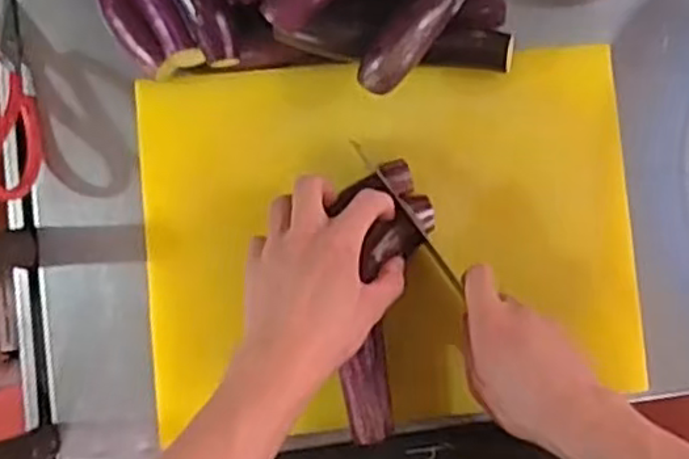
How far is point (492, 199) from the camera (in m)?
0.66
